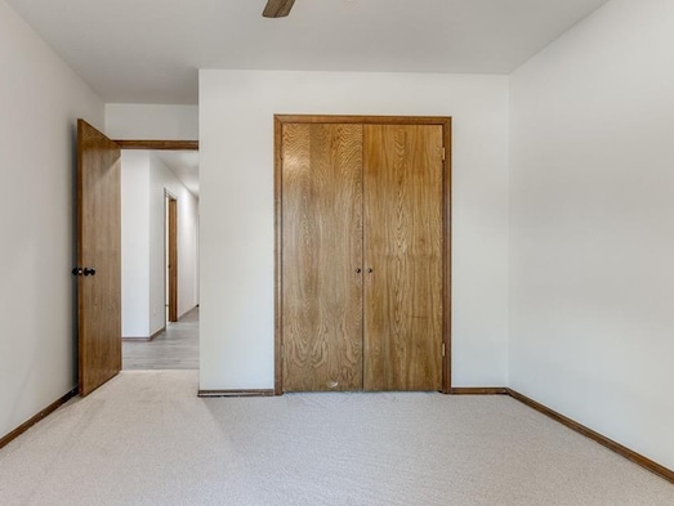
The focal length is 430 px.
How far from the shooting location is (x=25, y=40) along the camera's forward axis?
257 cm

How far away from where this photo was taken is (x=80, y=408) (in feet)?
9.49

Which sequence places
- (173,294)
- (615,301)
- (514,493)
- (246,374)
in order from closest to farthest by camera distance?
1. (514,493)
2. (615,301)
3. (246,374)
4. (173,294)

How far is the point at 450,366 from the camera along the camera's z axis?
10.6 ft

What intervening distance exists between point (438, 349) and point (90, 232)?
9.13 ft

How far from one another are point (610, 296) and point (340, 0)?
217cm

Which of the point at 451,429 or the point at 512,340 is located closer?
the point at 451,429

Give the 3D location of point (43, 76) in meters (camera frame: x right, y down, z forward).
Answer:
(-1.90, -1.14, 2.80)

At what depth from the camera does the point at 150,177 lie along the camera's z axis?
5582 millimetres

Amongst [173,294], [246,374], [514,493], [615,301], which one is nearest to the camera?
[514,493]

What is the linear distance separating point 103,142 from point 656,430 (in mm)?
4127

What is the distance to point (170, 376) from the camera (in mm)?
3722

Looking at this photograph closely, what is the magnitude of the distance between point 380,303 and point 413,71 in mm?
1758

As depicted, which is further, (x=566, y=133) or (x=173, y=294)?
(x=173, y=294)

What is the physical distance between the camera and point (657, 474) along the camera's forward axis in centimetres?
198

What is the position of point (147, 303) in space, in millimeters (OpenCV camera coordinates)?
(-2405, 641, 5460)

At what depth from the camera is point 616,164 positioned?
2.27m

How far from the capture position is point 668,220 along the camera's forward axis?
1.97m

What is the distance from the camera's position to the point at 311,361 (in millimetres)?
3171

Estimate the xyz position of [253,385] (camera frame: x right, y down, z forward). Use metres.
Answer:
(-0.62, 0.98, 3.16)

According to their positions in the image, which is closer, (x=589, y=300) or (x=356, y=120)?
(x=589, y=300)

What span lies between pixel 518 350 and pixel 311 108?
236 centimetres

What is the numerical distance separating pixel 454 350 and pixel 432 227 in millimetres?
956
